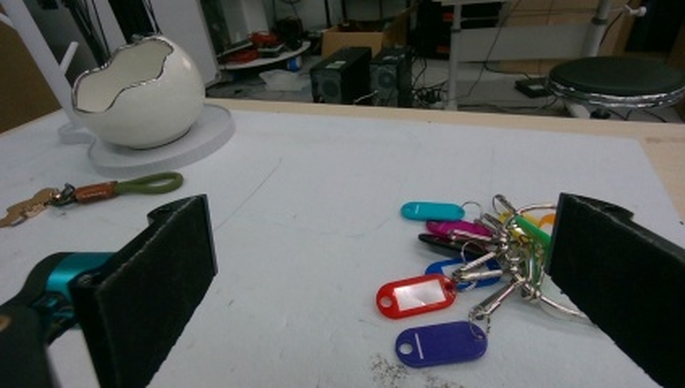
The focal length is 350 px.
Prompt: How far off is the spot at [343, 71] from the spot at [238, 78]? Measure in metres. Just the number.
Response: 1.492

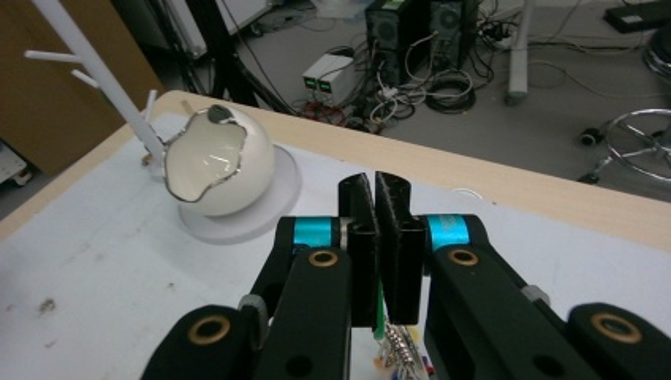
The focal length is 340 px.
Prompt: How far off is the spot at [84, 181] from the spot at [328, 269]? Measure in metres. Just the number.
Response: 0.630

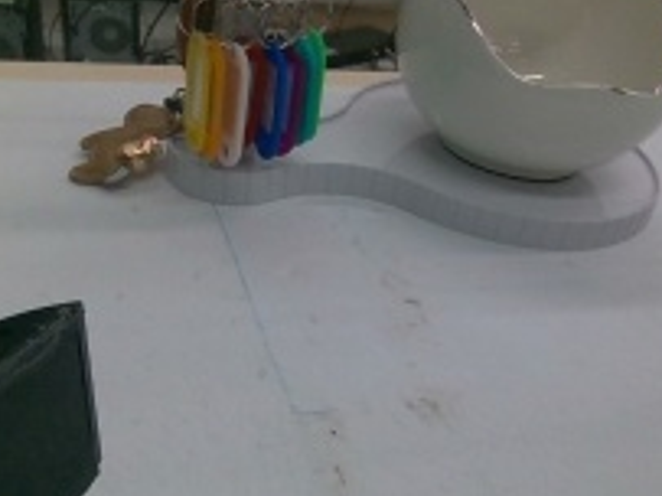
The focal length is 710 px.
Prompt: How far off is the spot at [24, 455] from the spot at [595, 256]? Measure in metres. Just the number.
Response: 0.285

